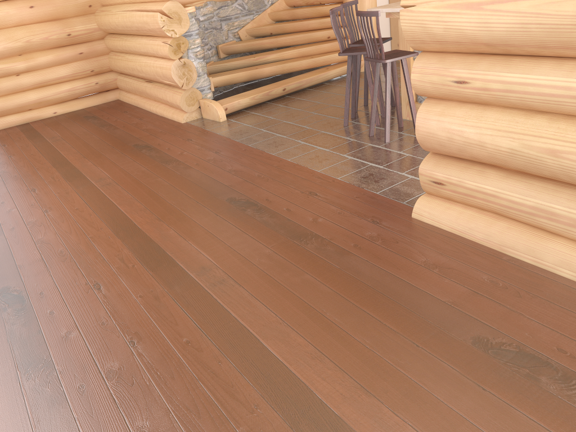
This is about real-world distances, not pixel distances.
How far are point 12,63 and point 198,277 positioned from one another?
7.12 m

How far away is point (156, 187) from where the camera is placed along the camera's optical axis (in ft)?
16.8

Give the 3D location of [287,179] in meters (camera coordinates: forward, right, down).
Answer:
(4.79, 0.00, -0.35)

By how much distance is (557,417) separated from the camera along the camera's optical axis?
2.07 m

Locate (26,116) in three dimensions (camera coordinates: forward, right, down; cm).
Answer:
(882, -463, -176)

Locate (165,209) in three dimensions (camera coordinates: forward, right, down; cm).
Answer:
(458, -113, -6)

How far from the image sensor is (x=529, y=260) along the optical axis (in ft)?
9.99

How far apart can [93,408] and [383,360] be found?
147cm

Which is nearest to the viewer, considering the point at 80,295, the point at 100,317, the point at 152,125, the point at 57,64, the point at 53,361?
the point at 53,361

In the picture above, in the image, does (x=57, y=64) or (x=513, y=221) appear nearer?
(x=513, y=221)

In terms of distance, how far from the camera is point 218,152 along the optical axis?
582cm

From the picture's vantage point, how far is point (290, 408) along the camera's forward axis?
7.61ft

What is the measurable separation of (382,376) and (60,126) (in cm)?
751

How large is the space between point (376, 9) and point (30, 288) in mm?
4408

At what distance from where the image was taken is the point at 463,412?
2.16m

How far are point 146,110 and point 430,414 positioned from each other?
738 cm

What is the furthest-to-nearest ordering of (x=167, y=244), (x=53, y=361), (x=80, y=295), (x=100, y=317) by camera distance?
1. (x=167, y=244)
2. (x=80, y=295)
3. (x=100, y=317)
4. (x=53, y=361)

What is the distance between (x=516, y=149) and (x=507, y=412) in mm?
1495

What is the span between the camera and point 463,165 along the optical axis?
340 centimetres

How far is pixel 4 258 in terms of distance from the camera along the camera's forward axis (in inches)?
163

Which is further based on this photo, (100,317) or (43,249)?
(43,249)

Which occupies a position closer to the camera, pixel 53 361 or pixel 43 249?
pixel 53 361

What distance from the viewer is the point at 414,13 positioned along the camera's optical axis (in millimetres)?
3133
